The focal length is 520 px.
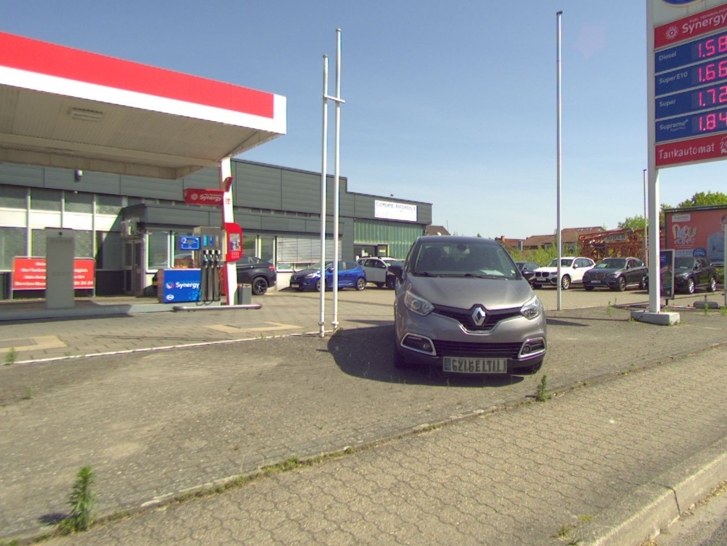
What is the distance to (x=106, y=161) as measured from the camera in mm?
16624

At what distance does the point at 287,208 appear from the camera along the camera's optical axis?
27066mm

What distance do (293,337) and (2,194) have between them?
16578mm

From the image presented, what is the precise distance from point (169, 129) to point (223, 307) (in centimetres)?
460

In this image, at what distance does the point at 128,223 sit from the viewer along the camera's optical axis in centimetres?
2022

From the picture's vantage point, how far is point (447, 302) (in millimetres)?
5465

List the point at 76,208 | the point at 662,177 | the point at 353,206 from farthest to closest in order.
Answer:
the point at 353,206, the point at 76,208, the point at 662,177

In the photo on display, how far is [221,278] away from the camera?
15080mm

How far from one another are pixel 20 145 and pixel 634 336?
1554 cm

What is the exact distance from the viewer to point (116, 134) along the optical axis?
40.6 ft

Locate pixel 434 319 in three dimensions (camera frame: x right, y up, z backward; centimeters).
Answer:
(75, -47, -540)

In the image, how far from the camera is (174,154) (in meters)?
14.0

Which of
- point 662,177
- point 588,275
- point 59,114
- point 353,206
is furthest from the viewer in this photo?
point 353,206

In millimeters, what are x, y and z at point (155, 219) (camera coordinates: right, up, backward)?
(-7948, 2003, -20375)

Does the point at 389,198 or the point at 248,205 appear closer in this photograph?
the point at 248,205

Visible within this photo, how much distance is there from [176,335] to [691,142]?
1024cm

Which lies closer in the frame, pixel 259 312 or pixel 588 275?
pixel 259 312

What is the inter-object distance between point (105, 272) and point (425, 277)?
740 inches

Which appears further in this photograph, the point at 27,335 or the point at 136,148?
the point at 136,148

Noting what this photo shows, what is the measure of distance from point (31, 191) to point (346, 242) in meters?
15.3

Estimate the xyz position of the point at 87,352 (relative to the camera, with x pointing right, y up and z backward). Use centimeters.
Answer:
(-342, -95, -670)

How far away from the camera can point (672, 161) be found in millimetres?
10069

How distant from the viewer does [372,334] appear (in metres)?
8.15
